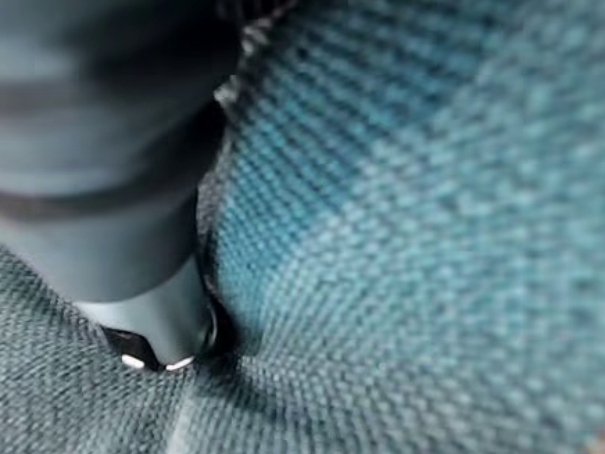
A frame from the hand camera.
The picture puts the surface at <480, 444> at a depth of 6.7 cm.
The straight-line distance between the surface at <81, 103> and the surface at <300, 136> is 3.8 cm.
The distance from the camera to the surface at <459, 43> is 6.6 cm.
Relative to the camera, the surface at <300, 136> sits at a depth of 8.1 cm.
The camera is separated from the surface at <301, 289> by 8.3 cm.
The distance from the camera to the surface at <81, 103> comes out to 5.9 cm.
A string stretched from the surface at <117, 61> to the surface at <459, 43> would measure 4.7 cm.
